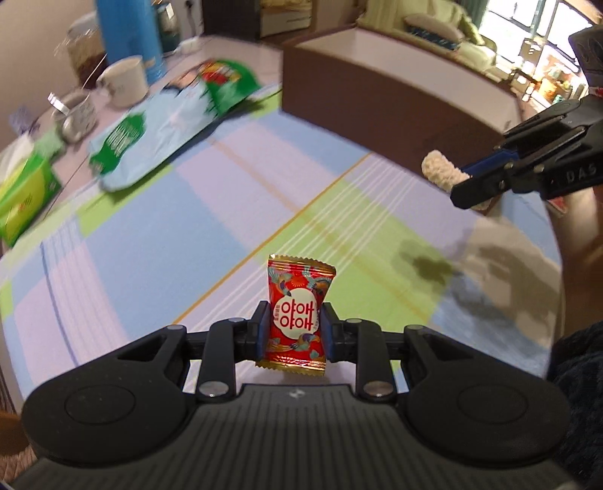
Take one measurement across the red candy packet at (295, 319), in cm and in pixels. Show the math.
Actual size ≈ 6.5 cm
Edges: (289, 371), (303, 258)
Size in the image = √((303 − 289)² + (371 − 258)²) = 114 px
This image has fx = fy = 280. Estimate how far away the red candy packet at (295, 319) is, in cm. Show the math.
Depth = focal length × actual size / size in the image = 280 × 6.5 / 114 = 16.0 cm
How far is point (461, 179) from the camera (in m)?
0.17
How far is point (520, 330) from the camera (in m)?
0.23
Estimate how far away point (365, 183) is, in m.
0.33
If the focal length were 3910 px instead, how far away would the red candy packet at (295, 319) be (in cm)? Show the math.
Depth = focal length × actual size / size in the image = 3910 × 6.5 / 114 = 222.9 cm
